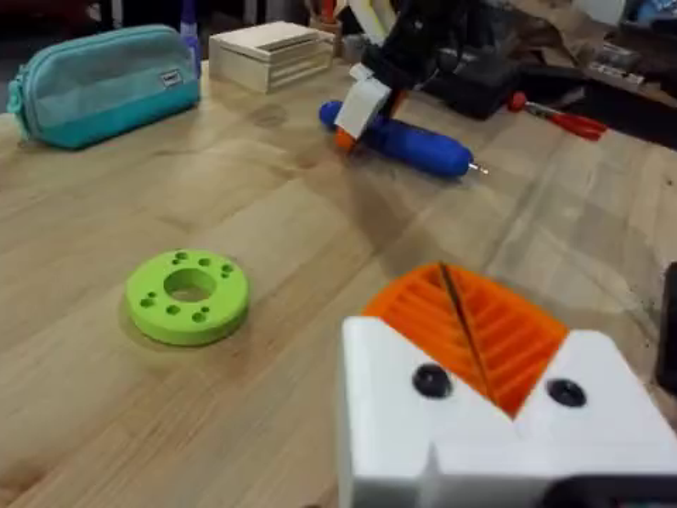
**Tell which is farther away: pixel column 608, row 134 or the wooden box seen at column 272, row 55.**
Pixel column 608, row 134

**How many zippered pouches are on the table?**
Just one

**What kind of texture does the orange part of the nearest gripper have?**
It has raised, slanted ridges running across its surface.

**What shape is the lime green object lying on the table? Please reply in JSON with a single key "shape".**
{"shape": "ring"}

